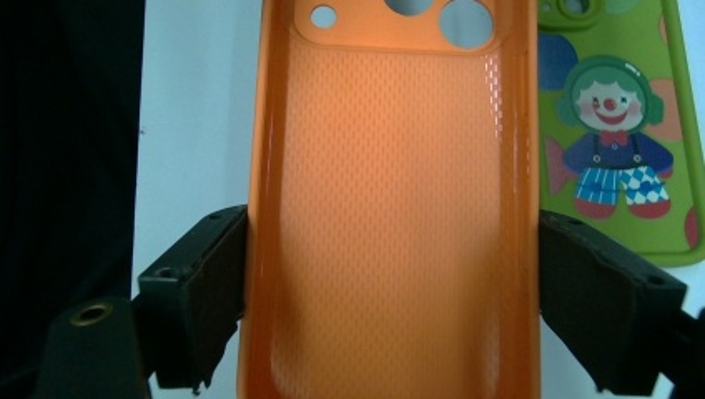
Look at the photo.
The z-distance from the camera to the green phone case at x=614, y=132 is 6.3 in.
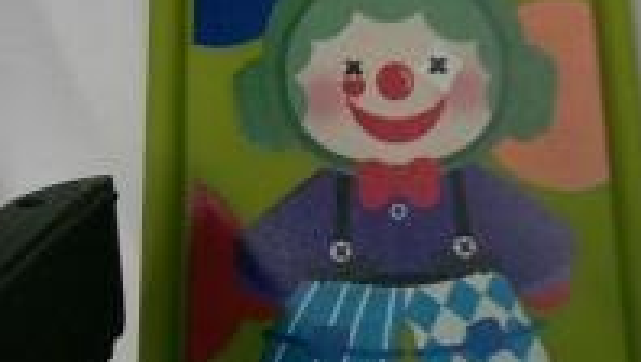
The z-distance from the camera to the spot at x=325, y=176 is 4.1 in.
